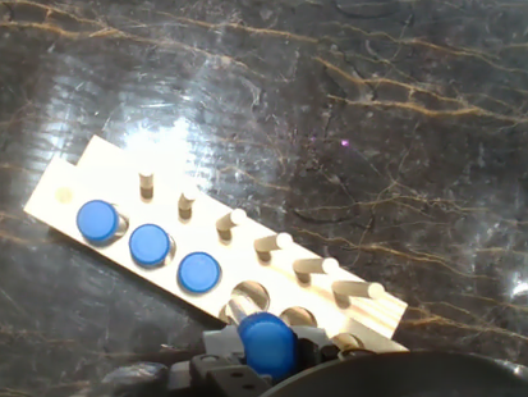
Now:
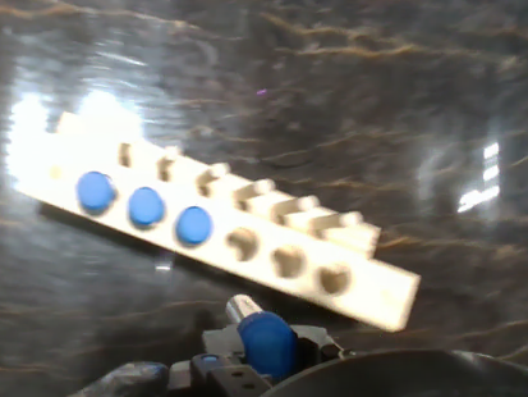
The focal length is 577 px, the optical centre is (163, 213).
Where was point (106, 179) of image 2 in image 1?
[111, 211]
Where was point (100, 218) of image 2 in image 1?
[102, 250]
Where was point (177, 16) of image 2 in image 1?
[225, 51]
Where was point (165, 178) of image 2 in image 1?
[186, 217]
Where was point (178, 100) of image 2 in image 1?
[212, 137]
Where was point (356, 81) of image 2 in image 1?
[407, 141]
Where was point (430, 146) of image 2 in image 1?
[481, 220]
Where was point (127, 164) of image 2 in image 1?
[148, 196]
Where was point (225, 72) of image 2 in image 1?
[268, 114]
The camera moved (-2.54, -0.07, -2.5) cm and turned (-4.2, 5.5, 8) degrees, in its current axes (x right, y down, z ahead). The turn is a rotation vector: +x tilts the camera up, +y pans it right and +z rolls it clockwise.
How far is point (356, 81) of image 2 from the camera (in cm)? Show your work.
In image 1: (407, 141)
Lens distortion: small
With the camera's turn undone = (407, 141) rotated by (4.2, -5.5, -8) degrees = (332, 72)
Shift in x = 332 - 356 = -24 px
Pixels from centre = 332 - 163 = 169 px
Depth = (focal length · move right - pixels from centre · move ahead) / shift = (577 · (-2.54) - 169 · (-2.5)) / (-24) = (-1465.58 - (-422.5)) / (-24) = -1043.08 / (-24) = 43.5 cm
